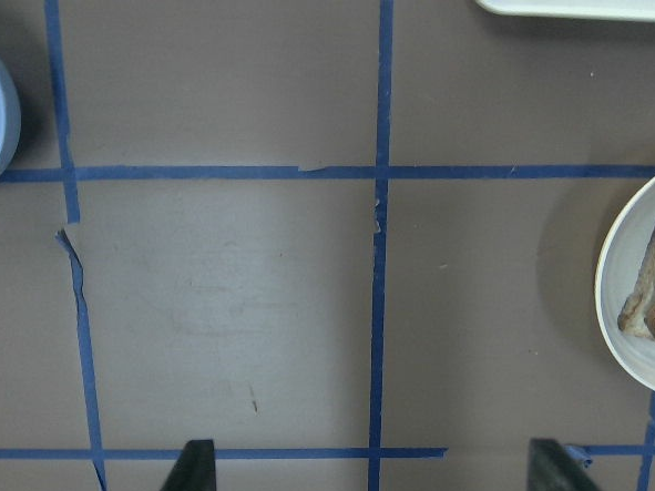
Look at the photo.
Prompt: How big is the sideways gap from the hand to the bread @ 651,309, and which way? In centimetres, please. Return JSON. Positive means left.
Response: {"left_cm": -23.2}

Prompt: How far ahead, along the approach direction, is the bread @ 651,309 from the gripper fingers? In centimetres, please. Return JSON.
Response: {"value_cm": 23.4}

